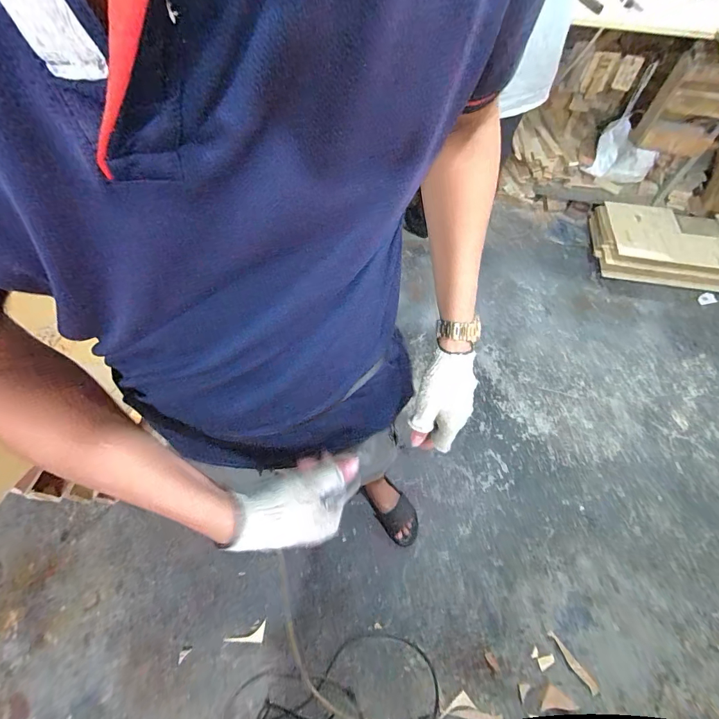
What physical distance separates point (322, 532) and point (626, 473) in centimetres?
120.4

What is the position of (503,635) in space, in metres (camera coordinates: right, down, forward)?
(0.393, 0.752, 1.009)

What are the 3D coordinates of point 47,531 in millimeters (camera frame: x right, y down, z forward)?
(-956, 529, 1135)

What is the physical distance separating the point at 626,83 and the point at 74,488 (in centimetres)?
218.8

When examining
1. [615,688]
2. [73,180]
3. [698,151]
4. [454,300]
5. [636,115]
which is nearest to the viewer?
[73,180]

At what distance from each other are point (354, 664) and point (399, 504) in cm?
42.3

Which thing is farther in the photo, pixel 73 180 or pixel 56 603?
pixel 56 603

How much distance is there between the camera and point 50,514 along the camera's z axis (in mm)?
1151

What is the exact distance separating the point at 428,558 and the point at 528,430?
1.779 ft

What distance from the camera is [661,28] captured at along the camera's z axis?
4.194 ft

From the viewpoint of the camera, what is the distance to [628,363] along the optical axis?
4.486 feet

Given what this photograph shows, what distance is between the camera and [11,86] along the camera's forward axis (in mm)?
122

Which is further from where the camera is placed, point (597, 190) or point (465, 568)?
point (597, 190)

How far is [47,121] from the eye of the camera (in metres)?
0.132

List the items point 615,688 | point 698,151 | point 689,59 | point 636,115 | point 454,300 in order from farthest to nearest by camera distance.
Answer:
1. point 636,115
2. point 698,151
3. point 689,59
4. point 615,688
5. point 454,300

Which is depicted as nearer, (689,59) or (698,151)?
(689,59)

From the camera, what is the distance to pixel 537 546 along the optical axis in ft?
3.626

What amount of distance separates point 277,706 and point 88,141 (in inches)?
50.37

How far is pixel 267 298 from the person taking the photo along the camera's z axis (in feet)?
0.816

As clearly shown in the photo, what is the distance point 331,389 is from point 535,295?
4.717 feet

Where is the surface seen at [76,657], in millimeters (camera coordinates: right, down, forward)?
(-770, 811, 1006)

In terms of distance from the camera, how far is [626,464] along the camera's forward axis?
119.4cm

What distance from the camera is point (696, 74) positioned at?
4.124 ft
